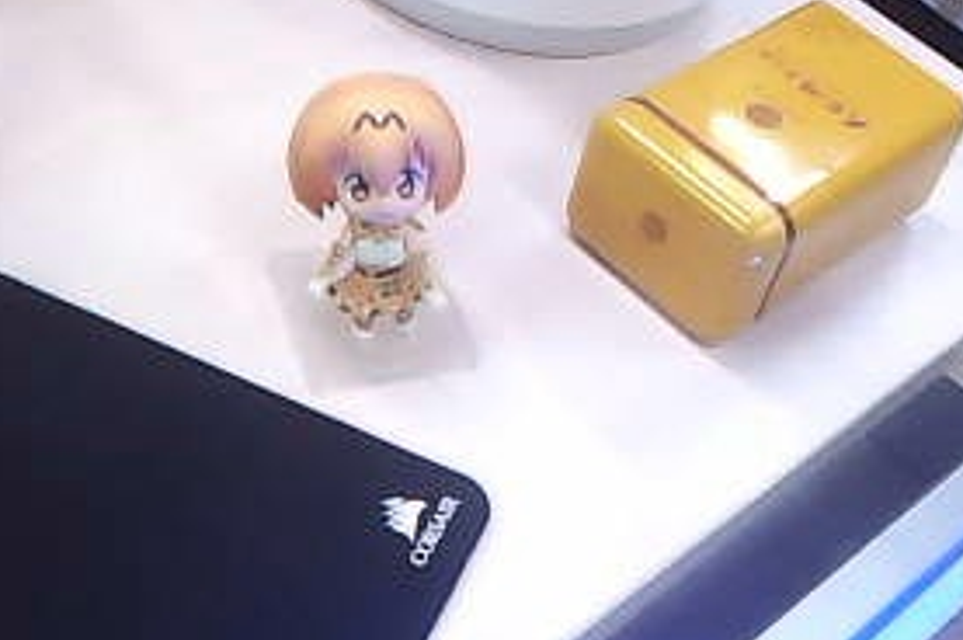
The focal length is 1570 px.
**Question:** Scanning sideways across the image, starting from which edge, left or right, would the yellow box @ column 742, row 175 turn up sooner?
**Answer:** right

**Question:** Pushed sideways the long way to the frame's border, which border does the yellow box @ column 742, row 175 hit, right or left?
**Answer:** left

